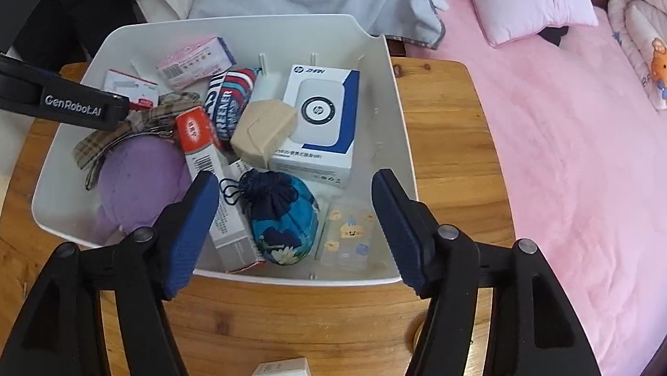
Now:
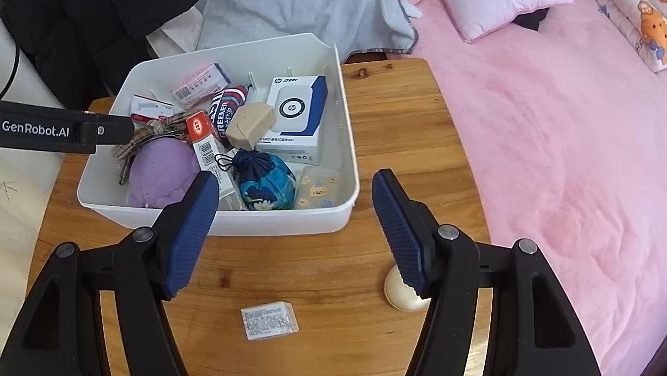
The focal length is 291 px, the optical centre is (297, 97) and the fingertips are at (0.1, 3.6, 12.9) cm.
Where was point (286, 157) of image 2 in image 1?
[308, 177]
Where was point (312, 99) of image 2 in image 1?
[344, 102]
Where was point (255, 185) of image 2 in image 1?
[274, 226]
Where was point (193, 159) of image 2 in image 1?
[184, 172]
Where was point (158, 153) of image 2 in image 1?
[136, 160]
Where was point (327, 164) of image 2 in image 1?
[356, 189]
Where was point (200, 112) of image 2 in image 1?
[197, 108]
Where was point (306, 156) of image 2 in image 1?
[334, 178]
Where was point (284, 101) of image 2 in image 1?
[308, 99]
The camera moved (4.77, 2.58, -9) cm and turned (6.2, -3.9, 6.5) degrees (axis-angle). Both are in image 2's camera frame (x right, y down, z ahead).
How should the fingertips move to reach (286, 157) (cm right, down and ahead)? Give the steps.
Same point in image 1: (308, 177)
Lens distortion: small
Without the rotation = (308, 177) rotated by (-6.2, 3.9, -6.5) degrees = (340, 210)
Shift in x = 340 - 286 = 54 px
Pixels from centre = 340 - 297 = 43 px
Depth = (focal length * move right - pixels from centre * move ahead) / shift = (291 * 4.77 - 43 * (-9)) / 54 = (1388.07 - (-387)) / 54 = 1775.07 / 54 = 32.9 cm
Right of the camera: about -1.2 cm
Down from the camera: about 7.0 cm
Offset = (right, down, depth) - fingertips = (-1.2, 7.0, 32.9) - (0.1, 3.6, 12.9) = (-1.3, 3.4, 20.0) cm
Is that point where the fingertips would close? no
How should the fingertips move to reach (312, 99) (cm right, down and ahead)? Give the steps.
Same point in image 1: (344, 102)
Lens distortion: small
Without the rotation = (344, 102) rotated by (-6.2, 3.9, -6.5) degrees = (367, 127)
Shift in x = 367 - 312 = 55 px
Pixels from centre = 367 - 297 = 70 px
Depth = (focal length * move right - pixels from centre * move ahead) / shift = (291 * 4.77 - 70 * (-9)) / 55 = (1388.07 - (-630)) / 55 = 2018.07 / 55 = 36.7 cm
Right of the camera = (x - centre x) * depth / focal length = (312 - 297) * 36.7 / 291 = 1.9 cm
Down from the camera = (y - centre y) * depth / focal length = (99 - 97) * 36.7 / 291 = 0.3 cm
Offset = (right, down, depth) - fingertips = (1.9, 0.3, 36.7) - (0.1, 3.6, 12.9) = (1.8, -3.3, 23.8) cm
Is that point where the fingertips would close? no
